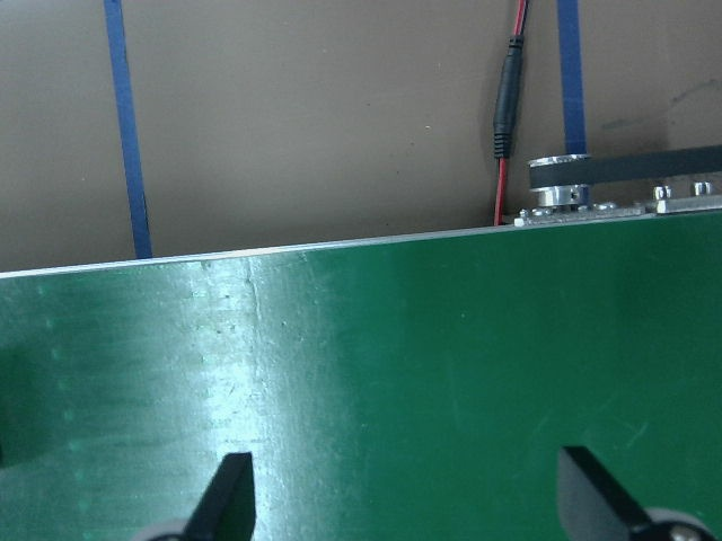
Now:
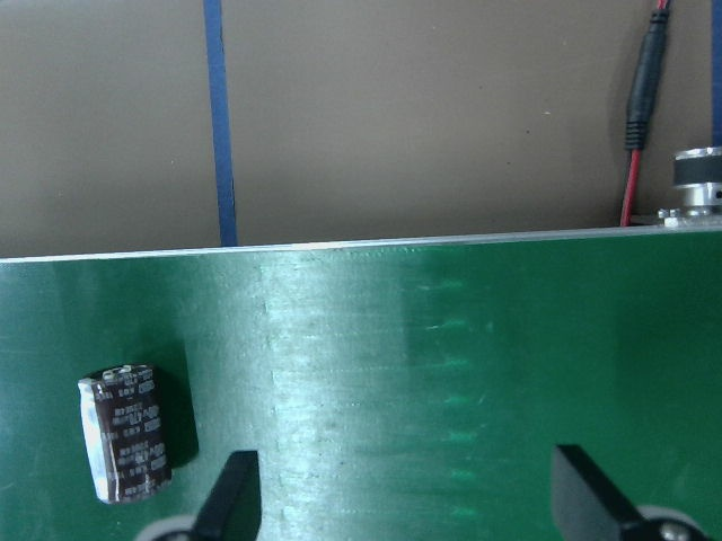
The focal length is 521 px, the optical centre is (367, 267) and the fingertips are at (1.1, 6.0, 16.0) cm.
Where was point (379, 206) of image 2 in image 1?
[285, 215]
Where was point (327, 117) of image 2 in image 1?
[232, 134]
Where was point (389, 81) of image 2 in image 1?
[287, 99]
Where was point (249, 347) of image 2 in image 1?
[181, 353]
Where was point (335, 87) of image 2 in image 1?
[238, 105]
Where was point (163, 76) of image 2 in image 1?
[70, 96]
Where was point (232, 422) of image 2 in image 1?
[174, 423]
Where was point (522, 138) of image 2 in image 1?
[408, 149]
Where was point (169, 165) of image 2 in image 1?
[80, 182]
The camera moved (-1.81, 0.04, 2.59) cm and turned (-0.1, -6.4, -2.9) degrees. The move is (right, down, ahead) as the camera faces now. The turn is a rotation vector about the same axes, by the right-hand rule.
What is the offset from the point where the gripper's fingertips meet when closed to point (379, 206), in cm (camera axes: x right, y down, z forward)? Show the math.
In image 1: (285, 215)
Lens distortion: small
Corrected for the turn = (285, 215) rotated by (0.1, 6.4, 2.9) degrees = (347, 212)
Shift in x = 347 - 379 = -32 px
Pixels from centre = 347 - 367 = -20 px
Depth = (focal length × move right - pixels from centre × move ahead) / shift = (521 × (-1.81) - (-20) × 2.59) / (-32) = (-943.01 - (-51.8)) / (-32) = -891.21 / (-32) = 27.9 cm
Right of the camera = (x - centre x) × depth / focal length = (379 - 367) × 27.9 / 521 = 0.6 cm
Down from the camera = (y - centre y) × depth / focal length = (206 - 267) × 27.9 / 521 = -3.3 cm
Offset = (right, down, depth) - fingertips = (0.6, -3.3, 27.9) - (1.1, 6.0, 16.0) = (-0.5, -9.3, 11.9) cm
If I closed now, would that point be between the fingertips? no
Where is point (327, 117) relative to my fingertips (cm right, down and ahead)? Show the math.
In image 1: (232, 134)
Lens distortion: small
Corrected for the turn = (232, 134) rotated by (0.1, 6.4, 2.9) degrees = (299, 131)
Shift in x = 299 - 327 = -28 px
Pixels from centre = 299 - 367 = -68 px
Depth = (focal length × move right - pixels from centre × move ahead) / shift = (521 × (-1.81) - (-68) × 2.59) / (-28) = (-943.01 - (-176.12)) / (-28) = -766.89 / (-28) = 27.4 cm
Right of the camera = (x - centre x) × depth / focal length = (327 - 367) × 27.4 / 521 = -2.1 cm
Down from the camera = (y - centre y) × depth / focal length = (117 - 267) × 27.4 / 521 = -7.9 cm
Offset = (right, down, depth) - fingertips = (-2.1, -7.9, 27.4) - (1.1, 6.0, 16.0) = (-3.2, -13.9, 11.4) cm
If I closed now, would that point be between the fingertips? no
